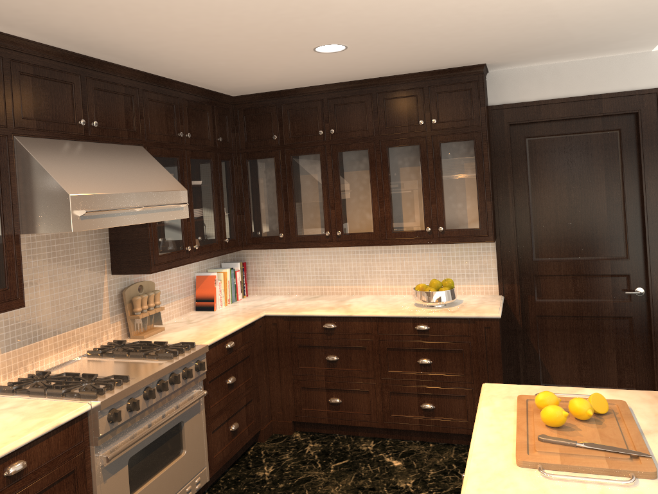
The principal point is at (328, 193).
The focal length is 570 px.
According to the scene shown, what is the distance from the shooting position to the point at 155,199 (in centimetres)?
309

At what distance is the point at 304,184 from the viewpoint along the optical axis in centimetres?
444

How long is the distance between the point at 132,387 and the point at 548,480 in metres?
1.90

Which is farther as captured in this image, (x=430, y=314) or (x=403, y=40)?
(x=430, y=314)

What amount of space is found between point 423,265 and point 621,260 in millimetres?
1412

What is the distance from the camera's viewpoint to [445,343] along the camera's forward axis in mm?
3814

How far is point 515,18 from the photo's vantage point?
114 inches

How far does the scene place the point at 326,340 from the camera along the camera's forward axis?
161 inches

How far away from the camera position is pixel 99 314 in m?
3.47

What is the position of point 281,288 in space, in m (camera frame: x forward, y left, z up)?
(4.85, 0.40, -0.81)

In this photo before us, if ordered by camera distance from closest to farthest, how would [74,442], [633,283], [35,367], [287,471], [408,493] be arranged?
[74,442]
[35,367]
[408,493]
[287,471]
[633,283]

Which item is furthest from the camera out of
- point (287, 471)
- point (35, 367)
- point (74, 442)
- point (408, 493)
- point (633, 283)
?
point (633, 283)

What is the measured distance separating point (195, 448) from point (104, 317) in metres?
0.97

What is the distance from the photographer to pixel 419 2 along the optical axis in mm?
2536

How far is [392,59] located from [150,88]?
1557mm

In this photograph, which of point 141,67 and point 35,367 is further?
point 141,67

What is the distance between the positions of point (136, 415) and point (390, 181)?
7.65ft

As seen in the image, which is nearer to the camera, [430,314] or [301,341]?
[430,314]

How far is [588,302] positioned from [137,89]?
11.4 ft

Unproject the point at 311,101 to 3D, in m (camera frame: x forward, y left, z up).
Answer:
(4.40, 0.14, 0.71)

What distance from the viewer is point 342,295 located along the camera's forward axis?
4.67m

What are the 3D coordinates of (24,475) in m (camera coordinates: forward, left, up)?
(2.20, 1.18, -1.09)

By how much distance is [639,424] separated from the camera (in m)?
1.96
